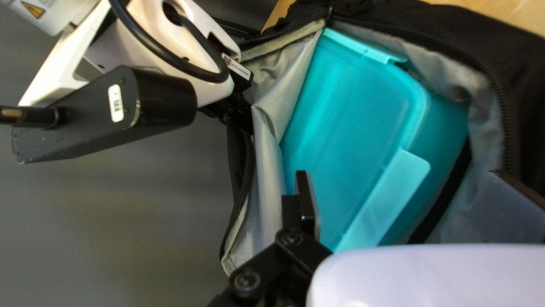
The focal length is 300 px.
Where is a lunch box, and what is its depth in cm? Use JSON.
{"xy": [358, 119], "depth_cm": 24.1}
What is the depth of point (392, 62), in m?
0.224
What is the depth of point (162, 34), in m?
0.202
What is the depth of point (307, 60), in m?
0.291
